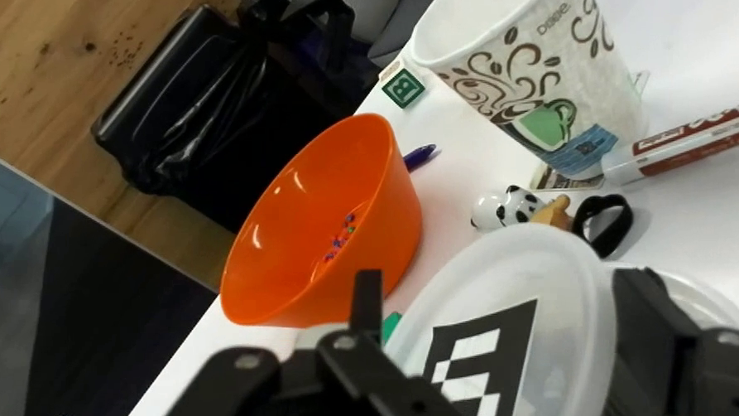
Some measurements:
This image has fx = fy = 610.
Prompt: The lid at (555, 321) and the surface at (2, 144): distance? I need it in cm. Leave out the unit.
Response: 194

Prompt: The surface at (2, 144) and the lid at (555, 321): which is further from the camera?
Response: surface at (2, 144)

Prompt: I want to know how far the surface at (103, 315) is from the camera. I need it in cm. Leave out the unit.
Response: 359

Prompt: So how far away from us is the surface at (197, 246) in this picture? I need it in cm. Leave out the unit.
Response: 205

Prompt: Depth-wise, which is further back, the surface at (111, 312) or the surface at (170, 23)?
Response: surface at (111, 312)

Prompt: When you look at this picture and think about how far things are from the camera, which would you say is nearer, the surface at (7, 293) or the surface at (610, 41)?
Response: surface at (610, 41)

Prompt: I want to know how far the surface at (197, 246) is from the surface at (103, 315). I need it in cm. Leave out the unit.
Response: 189

